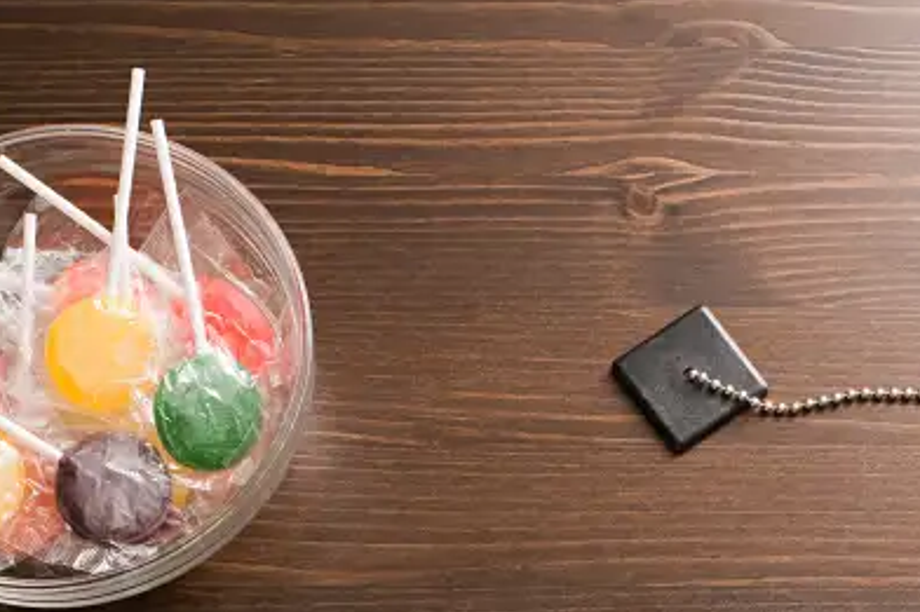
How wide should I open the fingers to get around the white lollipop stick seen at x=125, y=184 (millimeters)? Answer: about 4mm
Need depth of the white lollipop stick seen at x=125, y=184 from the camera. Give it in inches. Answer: about 24.6in
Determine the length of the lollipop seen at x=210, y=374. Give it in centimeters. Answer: about 9.7cm
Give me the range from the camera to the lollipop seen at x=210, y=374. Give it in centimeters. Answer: about 62.5cm
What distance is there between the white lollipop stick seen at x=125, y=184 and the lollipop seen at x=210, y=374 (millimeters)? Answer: about 57mm
